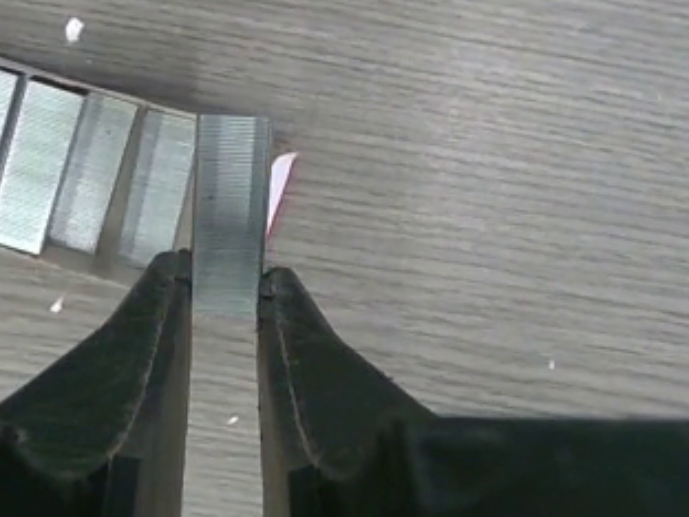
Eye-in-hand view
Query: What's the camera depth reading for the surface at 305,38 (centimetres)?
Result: 18.2
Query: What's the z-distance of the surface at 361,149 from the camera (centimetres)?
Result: 19.1
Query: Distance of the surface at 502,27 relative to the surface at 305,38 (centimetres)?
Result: 4.3
